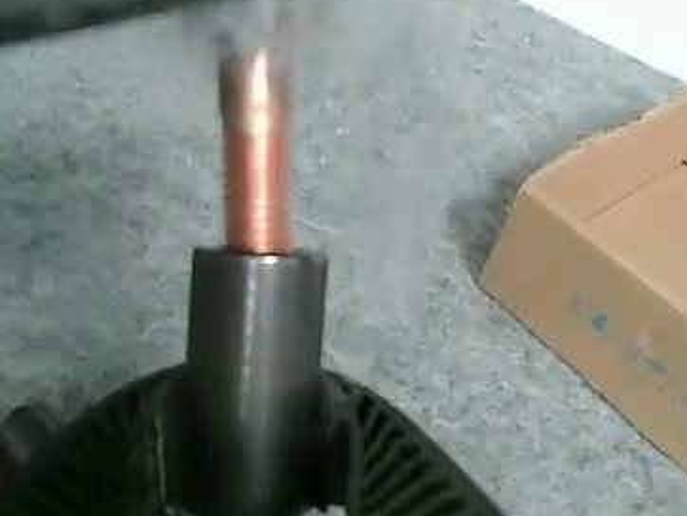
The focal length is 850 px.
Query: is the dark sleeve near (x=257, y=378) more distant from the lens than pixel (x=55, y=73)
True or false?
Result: False.
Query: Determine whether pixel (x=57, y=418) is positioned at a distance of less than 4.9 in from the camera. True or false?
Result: False.
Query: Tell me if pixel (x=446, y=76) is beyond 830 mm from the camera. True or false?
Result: False.
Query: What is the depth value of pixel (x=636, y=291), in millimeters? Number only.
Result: 270
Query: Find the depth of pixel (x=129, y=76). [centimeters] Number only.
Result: 36.6
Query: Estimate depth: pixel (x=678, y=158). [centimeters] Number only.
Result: 39.7
